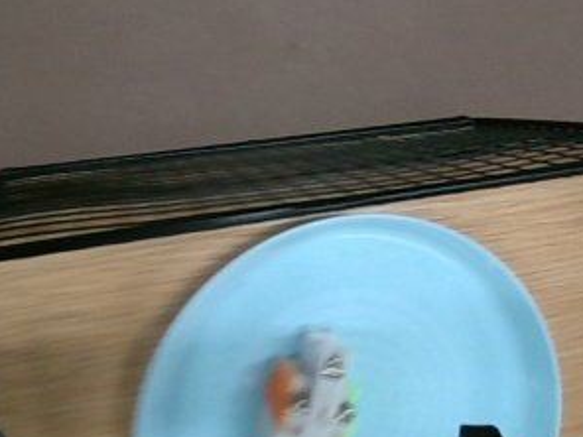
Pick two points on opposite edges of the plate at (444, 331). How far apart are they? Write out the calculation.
Actual size ≈ 18.9 cm
Opposite edges: (134, 418), (558, 418)
Size in pixels = 558 - 134 = 424 px
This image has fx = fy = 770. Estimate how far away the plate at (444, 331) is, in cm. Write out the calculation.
Depth = focal length × actual size / size in pixels = 770 × 18.9 / 424 = 34.3 cm
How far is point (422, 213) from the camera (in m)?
0.34
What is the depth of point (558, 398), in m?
0.34
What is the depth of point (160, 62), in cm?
46.4
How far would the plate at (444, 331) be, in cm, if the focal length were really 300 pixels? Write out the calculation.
Depth = focal length × actual size / size in pixels = 300 × 18.9 / 424 = 13.4 cm
